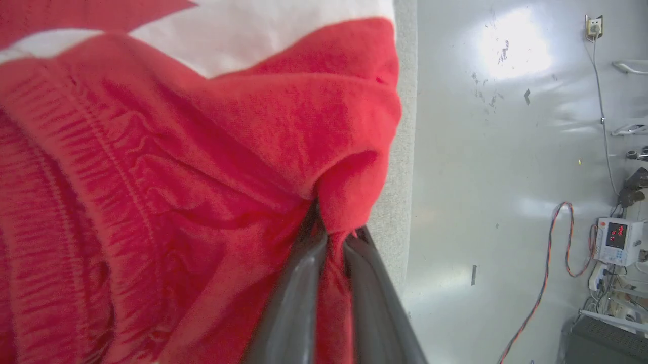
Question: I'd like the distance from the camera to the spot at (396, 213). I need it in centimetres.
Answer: 17.9

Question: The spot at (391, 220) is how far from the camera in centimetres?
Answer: 17.7

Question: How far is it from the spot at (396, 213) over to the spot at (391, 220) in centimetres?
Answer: 0.7

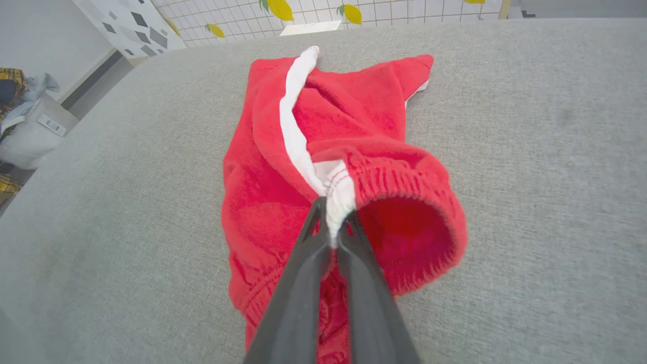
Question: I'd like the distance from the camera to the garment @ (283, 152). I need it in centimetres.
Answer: 16.8

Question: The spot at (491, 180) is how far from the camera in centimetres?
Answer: 17.1

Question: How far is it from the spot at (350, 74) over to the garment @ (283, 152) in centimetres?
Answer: 13.4

